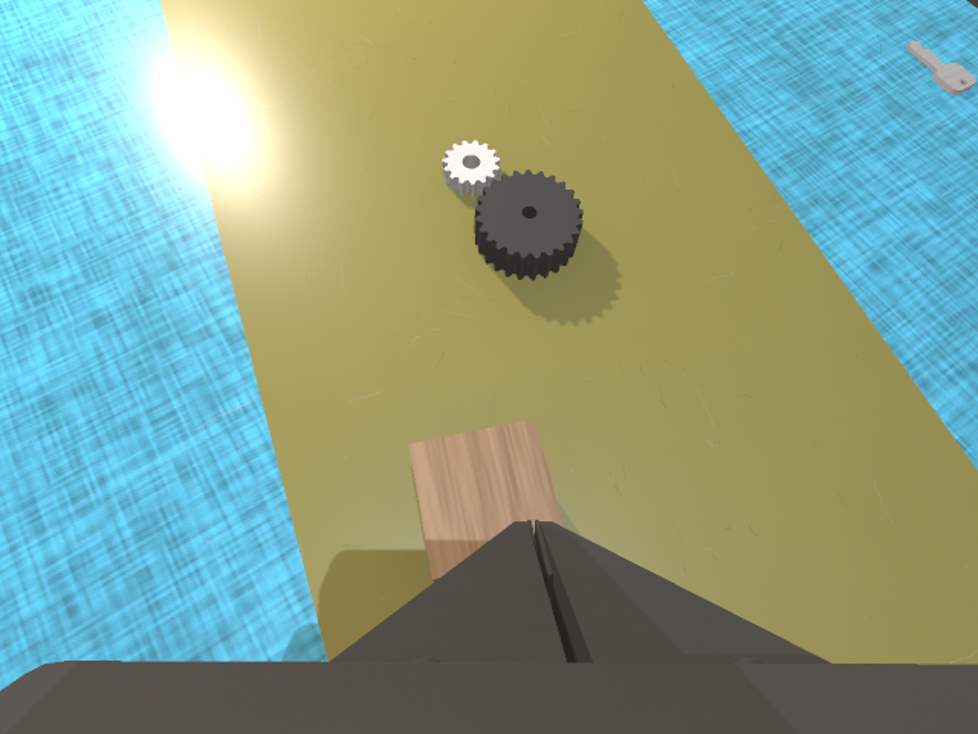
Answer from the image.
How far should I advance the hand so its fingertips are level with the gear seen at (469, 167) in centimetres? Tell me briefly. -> Estimated 15.7 cm.
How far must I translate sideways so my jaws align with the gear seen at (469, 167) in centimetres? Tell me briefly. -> Around 2.2 cm to the left.
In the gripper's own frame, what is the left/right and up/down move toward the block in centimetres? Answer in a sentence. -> That's 1.4 cm to the left and 0.3 cm up.
